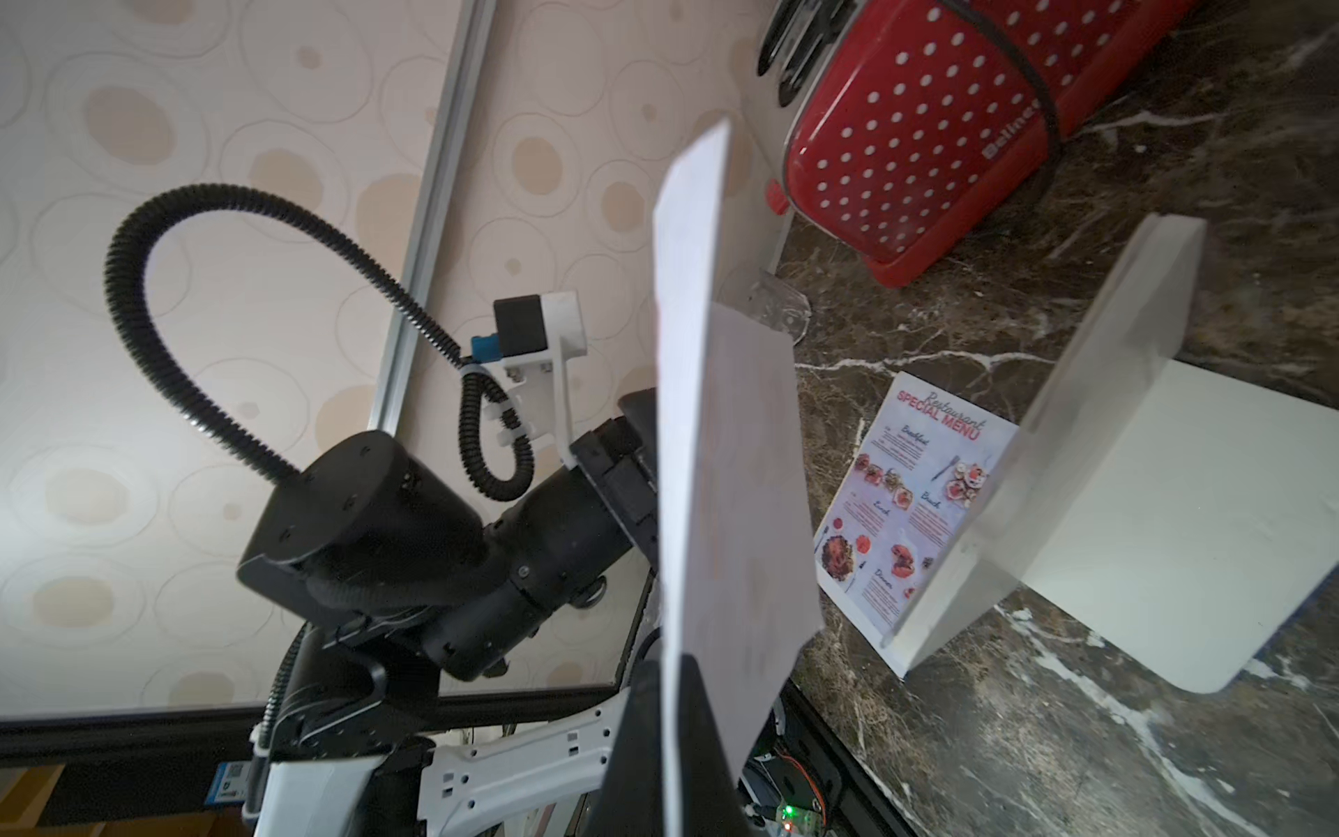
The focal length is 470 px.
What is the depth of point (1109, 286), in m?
0.145
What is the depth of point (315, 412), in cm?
52.8
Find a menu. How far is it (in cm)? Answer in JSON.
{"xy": [932, 446], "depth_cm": 39.9}
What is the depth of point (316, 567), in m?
0.166
